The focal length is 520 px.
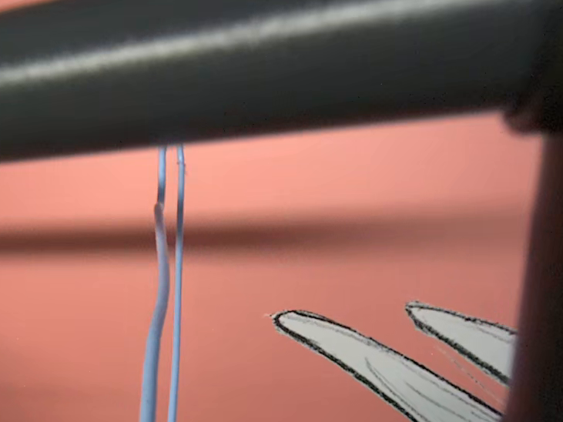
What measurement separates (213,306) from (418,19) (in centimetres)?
38.4

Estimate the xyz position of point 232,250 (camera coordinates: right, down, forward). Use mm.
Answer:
(-40, 29, 419)

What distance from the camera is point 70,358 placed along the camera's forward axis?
0.43m

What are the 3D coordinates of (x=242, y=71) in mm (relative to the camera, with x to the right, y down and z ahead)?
(-5, -14, 59)

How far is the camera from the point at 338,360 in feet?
1.41

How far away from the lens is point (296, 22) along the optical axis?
0.06 m

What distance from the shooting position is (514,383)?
0.240 feet

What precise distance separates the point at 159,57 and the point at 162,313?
1.266 ft

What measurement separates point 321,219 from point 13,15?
0.36 meters

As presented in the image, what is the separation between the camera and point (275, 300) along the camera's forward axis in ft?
1.39

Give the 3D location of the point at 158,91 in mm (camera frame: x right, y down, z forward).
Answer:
(-14, -13, 60)

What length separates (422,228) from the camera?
1.374 ft

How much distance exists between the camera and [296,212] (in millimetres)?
416

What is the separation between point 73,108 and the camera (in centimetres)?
6.1

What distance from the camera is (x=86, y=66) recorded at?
5.9cm

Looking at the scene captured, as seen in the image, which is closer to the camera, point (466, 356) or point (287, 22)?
point (287, 22)

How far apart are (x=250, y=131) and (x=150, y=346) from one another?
0.39 m

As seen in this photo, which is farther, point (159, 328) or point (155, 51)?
point (159, 328)

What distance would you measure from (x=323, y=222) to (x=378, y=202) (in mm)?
39

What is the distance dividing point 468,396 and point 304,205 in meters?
0.18
